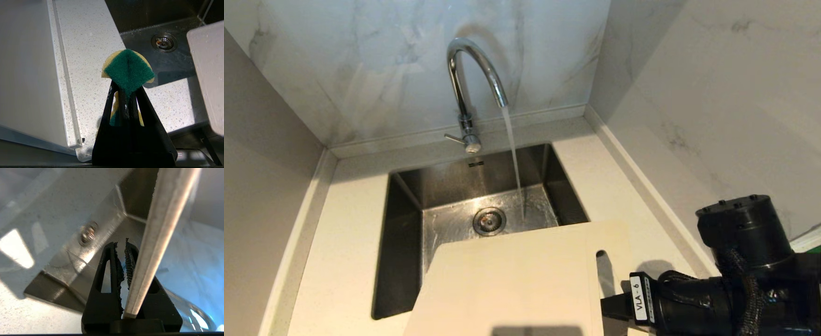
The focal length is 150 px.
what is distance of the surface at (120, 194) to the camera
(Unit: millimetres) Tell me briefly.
Looks like 689 millimetres.
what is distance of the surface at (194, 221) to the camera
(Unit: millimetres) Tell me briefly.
Looks like 811 millimetres.
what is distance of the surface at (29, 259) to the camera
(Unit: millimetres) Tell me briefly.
Looks like 234 millimetres.
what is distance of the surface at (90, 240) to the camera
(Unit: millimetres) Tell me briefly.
Looks like 675 millimetres.
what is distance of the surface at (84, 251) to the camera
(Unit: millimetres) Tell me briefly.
Looks like 676 millimetres.
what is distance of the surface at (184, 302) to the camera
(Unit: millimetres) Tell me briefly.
Looks like 583 millimetres.
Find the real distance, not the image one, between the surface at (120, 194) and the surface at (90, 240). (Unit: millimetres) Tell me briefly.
It's about 254 millimetres.
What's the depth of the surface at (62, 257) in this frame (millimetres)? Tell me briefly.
About 582 millimetres from the camera.
